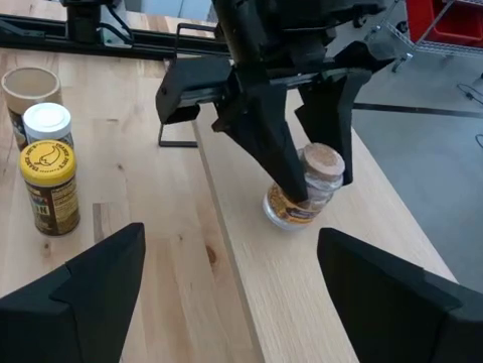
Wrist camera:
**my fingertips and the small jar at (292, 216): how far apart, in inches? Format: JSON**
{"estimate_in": 5.5}

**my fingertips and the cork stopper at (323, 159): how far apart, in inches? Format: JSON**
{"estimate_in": 5.2}

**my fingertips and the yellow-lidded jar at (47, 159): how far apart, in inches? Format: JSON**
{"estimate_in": 9.7}

